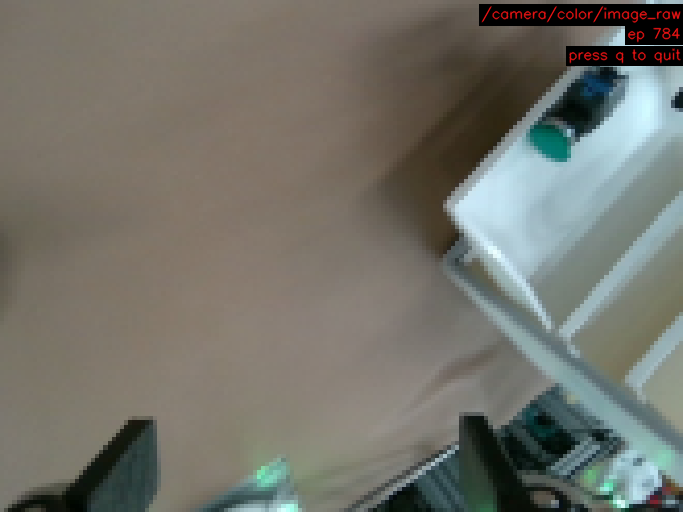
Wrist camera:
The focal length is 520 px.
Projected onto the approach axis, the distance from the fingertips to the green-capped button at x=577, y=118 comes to 0.232 meters.
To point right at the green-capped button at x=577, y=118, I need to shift 0.184 meters to the right and 0.128 meters up.
